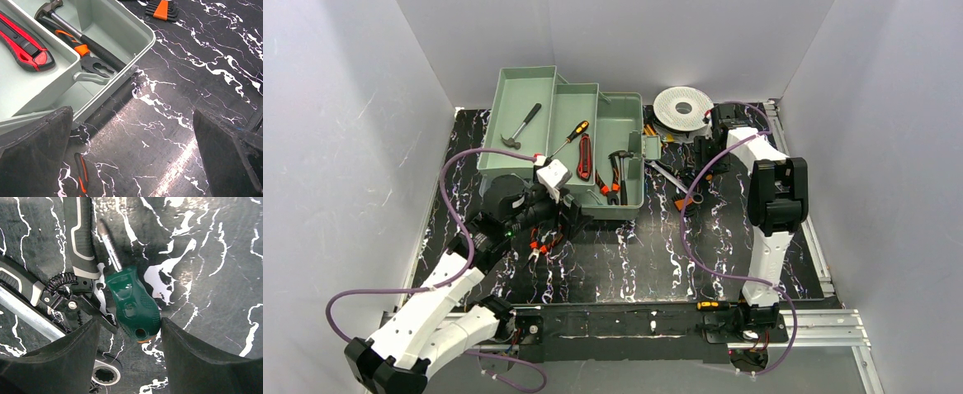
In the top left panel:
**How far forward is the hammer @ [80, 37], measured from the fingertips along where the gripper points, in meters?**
approx. 0.266 meters

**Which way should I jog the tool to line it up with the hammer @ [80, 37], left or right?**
left

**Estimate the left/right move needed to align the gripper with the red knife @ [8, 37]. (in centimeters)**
16.2 centimeters to the left

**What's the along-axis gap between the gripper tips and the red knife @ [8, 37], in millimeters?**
approx. 136 millimeters

